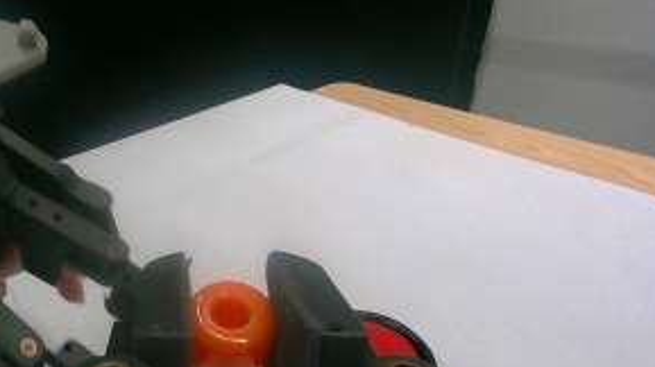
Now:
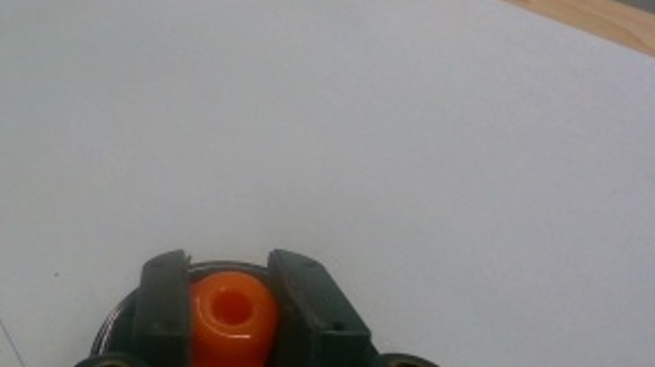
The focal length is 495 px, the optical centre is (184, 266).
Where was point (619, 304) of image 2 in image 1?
[590, 332]
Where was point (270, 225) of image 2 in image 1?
[370, 298]
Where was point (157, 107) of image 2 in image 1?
[290, 238]
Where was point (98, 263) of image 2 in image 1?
hidden
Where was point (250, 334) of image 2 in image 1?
moved
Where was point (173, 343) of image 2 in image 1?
on the gripper
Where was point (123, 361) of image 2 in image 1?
on the gripper
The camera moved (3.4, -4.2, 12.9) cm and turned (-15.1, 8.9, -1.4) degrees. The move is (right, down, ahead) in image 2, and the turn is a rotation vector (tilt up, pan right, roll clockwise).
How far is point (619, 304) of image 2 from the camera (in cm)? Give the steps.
Match in image 1: (590, 332)
Lens distortion: small
Without the rotation = (590, 332) rotated by (15.1, -8.9, 1.4) degrees = (474, 209)
Shift in x = 474 - 619 = -145 px
Pixels from centre = 474 - 184 = 290 px
Depth = (focal length · move right - pixels from centre · move ahead) / shift = (495 · 3.4 - 290 · 12.9) / (-145) = (1683 - 3741) / (-145) = -2058 / (-145) = 14.2 cm
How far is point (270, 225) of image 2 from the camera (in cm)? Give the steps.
Match in image 1: (370, 298)
Lens distortion: small
Without the rotation = (370, 298) rotated by (15.1, -8.9, 1.4) degrees = (289, 171)
Shift in y = 171 - 225 = -54 px
Pixels from centre = 171 - 266 = -95 px
Depth = (focal length · move down - pixels from centre · move ahead) / shift = (495 · (-4.2) - (-95) · 12.9) / (-54) = (-2079 - (-1225.5)) / (-54) = -853.5 / (-54) = 15.8 cm
